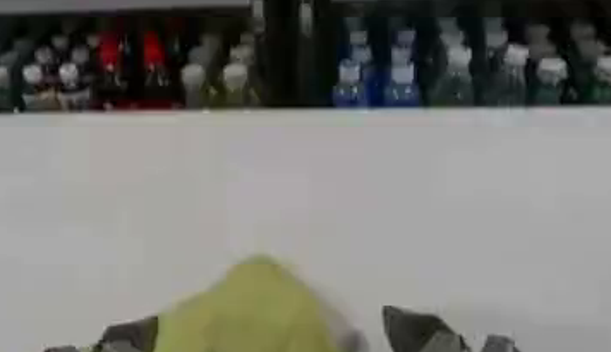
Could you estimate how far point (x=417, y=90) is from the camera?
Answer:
912 millimeters
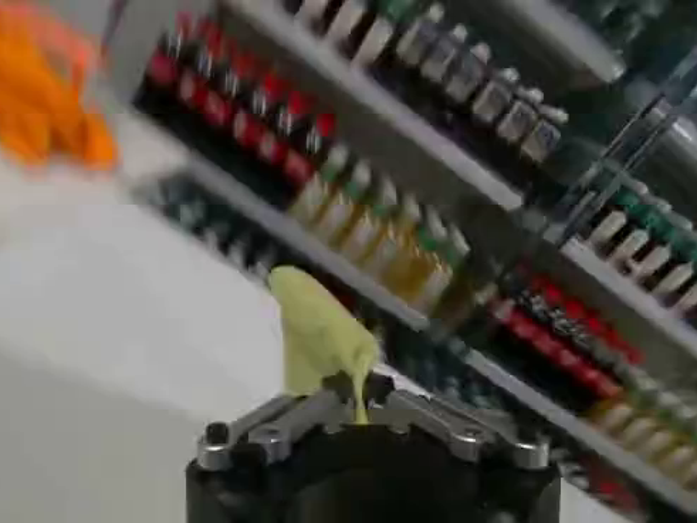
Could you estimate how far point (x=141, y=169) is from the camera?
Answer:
654 millimeters
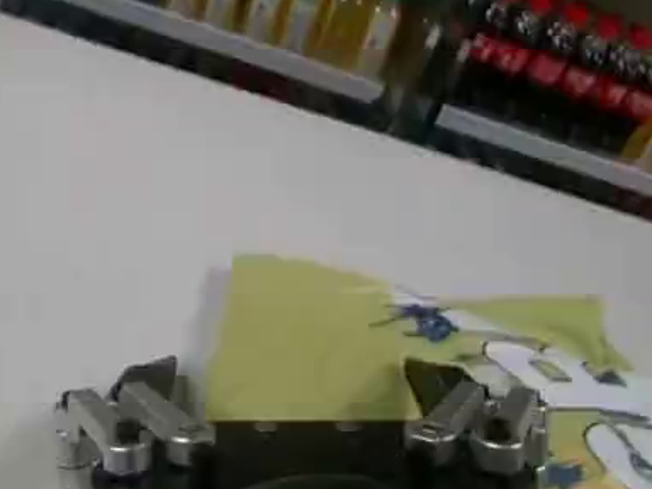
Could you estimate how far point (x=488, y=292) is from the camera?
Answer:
392 millimeters
